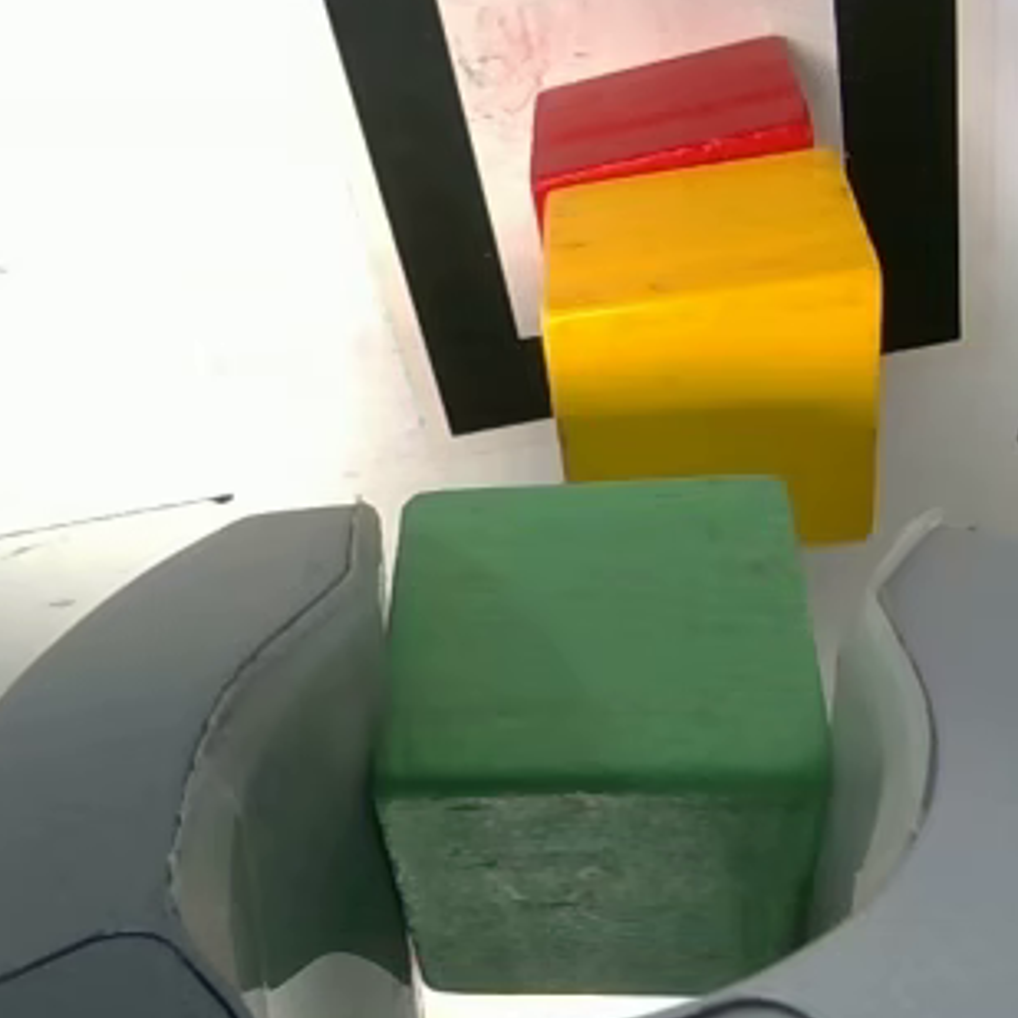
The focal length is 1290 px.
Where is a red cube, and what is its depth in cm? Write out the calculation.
Pixel: (726, 103)
Edge pixels: (532, 161), (798, 83)
Apparent size = √((798 − 532)² + (161 − 83)²) = 277 px
True size ≈ 4.0 cm
Distance from the camera = focal length × true size / apparent size = 1290 × 4.0 / 277 = 18.6 cm
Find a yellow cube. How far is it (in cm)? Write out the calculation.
Pixel: (709, 291)
Edge pixels: (545, 347), (877, 347)
Apparent size = 877 − 545 = 332 px
True size ≈ 3.9 cm
Distance from the camera = focal length × true size / apparent size = 1290 × 3.9 / 332 = 15.2 cm
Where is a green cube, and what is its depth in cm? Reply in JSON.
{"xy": [690, 795], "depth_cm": 10.4}
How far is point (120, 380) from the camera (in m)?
0.263
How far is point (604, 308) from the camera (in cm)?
15.4
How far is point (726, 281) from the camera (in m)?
0.151
